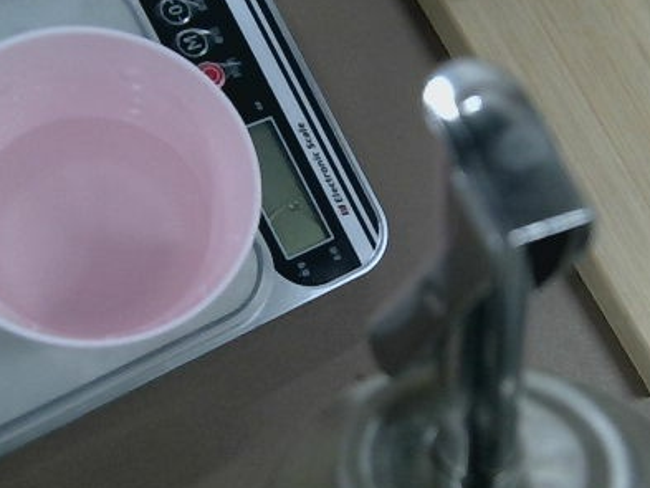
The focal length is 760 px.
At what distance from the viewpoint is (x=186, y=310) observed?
18.9cm

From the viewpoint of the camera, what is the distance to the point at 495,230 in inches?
3.78

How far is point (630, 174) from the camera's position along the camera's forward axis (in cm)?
34.6

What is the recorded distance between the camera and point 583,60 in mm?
353

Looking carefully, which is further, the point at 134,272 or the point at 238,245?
the point at 134,272

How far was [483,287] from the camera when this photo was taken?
0.328 ft

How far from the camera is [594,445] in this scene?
0.129 m

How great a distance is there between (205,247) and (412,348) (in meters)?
0.112

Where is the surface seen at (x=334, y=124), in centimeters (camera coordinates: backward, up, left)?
(-31.1, 4.8, -0.4)

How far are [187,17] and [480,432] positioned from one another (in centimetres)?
23.1

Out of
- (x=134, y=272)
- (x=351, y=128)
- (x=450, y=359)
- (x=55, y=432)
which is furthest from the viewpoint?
(x=351, y=128)

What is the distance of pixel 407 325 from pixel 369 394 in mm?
19

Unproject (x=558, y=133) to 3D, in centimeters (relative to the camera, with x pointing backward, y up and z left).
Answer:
(-34.2, 5.0, -10.6)

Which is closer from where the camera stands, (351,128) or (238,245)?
(238,245)

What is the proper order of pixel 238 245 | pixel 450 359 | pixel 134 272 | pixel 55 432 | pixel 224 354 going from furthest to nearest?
pixel 224 354, pixel 55 432, pixel 134 272, pixel 238 245, pixel 450 359

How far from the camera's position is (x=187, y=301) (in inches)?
7.97

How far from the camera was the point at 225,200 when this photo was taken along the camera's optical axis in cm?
21.2

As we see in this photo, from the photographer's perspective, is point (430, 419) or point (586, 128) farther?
point (586, 128)

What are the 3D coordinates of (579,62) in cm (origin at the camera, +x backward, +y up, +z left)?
(-35.2, 8.5, -11.9)

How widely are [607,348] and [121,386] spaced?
21.4 centimetres

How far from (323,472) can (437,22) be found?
10.30 inches

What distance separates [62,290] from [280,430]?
4.02 inches

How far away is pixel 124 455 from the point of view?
0.931 feet
